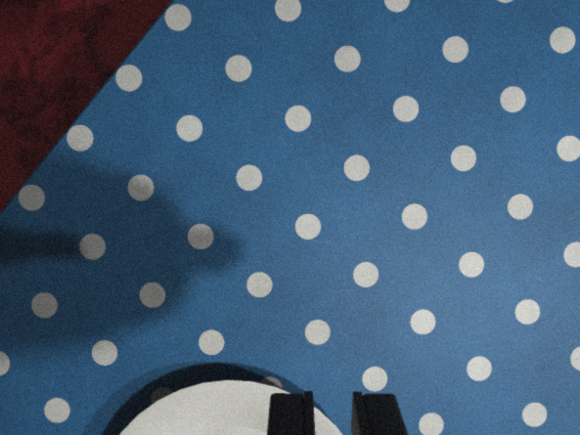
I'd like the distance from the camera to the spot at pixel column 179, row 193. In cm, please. Maybe 24.2 centimetres.
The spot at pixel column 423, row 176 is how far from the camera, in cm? 24.2 centimetres.
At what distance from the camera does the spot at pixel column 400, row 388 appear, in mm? 245 millimetres from the camera.
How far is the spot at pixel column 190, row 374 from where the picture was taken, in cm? 24.5 centimetres from the camera.
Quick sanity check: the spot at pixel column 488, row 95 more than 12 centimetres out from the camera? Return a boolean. True
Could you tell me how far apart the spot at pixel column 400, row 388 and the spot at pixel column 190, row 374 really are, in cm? About 12.4 centimetres.
